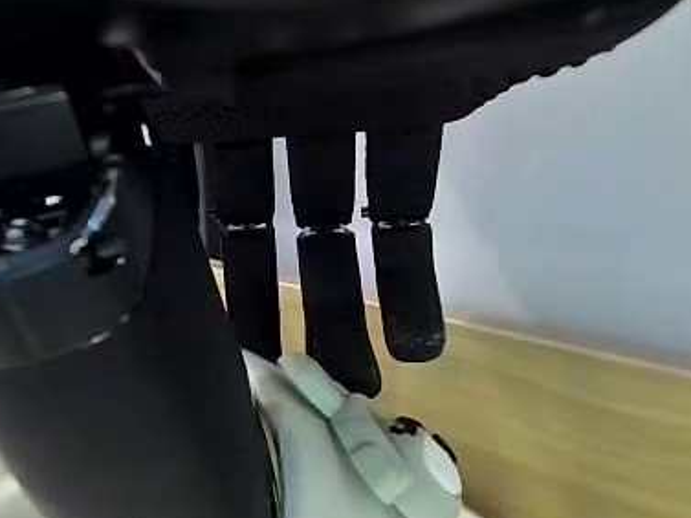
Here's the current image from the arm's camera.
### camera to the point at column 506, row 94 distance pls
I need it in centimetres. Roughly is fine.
17 centimetres

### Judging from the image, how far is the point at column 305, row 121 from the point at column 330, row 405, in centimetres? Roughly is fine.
5 centimetres

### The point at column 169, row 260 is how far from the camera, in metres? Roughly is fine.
0.06 metres

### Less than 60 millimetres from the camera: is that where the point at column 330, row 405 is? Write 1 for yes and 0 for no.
0

